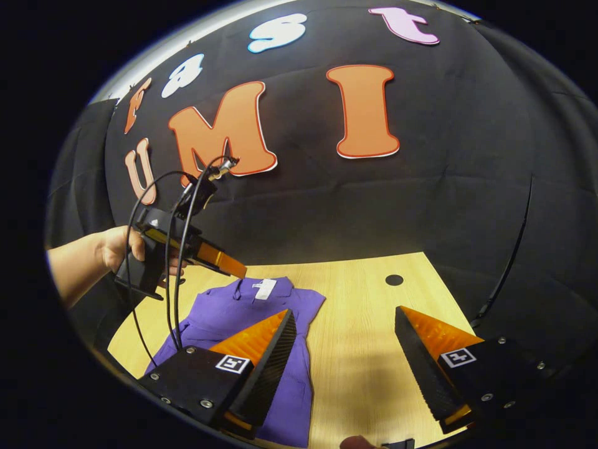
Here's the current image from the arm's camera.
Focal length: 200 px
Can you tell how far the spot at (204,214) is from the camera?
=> 642 mm
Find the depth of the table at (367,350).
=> 310 mm
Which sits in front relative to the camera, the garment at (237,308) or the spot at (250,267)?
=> the garment at (237,308)
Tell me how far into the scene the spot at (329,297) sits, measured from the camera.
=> 512 mm
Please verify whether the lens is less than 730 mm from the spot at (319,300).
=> yes
